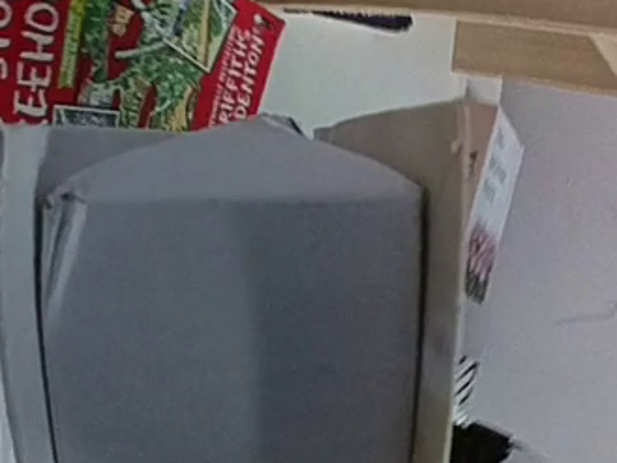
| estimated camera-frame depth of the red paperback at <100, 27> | 10 inches |
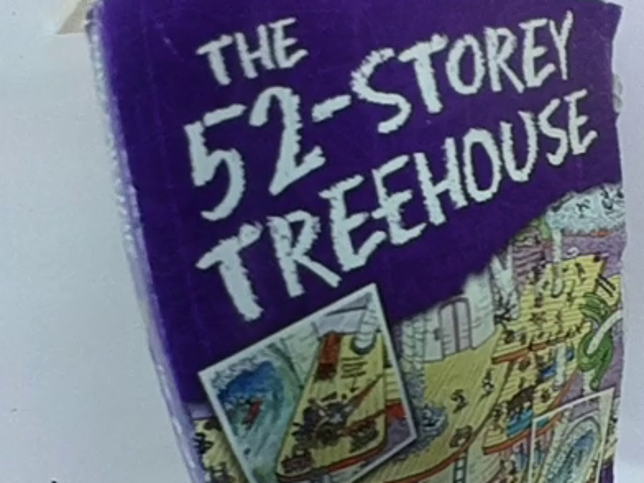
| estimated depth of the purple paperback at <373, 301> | 4 inches |
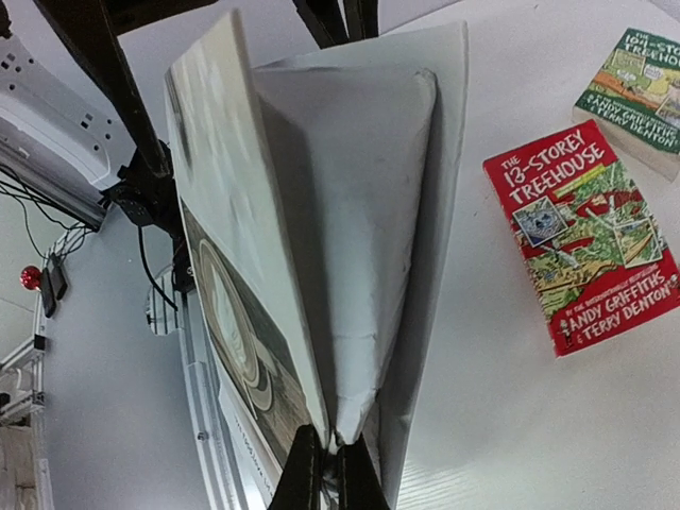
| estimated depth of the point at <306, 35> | 19 inches |
